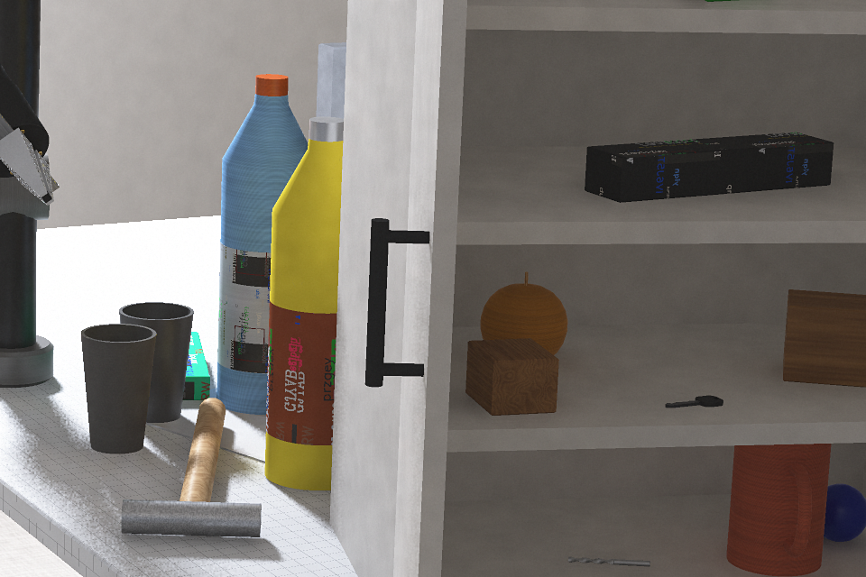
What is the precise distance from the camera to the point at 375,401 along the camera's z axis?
6.226 ft

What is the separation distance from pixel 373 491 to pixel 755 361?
329 mm

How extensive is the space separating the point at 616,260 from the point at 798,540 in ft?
0.974

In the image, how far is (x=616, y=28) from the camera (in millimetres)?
1747

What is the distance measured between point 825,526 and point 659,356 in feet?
0.630

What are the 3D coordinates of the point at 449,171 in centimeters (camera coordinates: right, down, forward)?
(1.0, -6.9, 150.9)

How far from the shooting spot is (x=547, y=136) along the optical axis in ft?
6.738

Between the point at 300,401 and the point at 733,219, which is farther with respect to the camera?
the point at 300,401

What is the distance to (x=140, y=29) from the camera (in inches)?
236.83

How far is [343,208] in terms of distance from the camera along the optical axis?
202.2 centimetres

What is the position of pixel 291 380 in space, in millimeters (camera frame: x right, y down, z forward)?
(-119, 77, 2153)

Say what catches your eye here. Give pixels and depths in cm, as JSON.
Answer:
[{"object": "hammer", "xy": [196, 492], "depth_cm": 207.0}]

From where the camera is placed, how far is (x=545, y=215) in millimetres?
1789

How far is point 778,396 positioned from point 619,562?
0.604 feet

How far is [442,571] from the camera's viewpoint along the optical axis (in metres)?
1.947

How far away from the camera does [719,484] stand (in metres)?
2.159

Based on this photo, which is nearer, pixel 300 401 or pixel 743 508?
pixel 743 508

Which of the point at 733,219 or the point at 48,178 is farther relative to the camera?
the point at 48,178
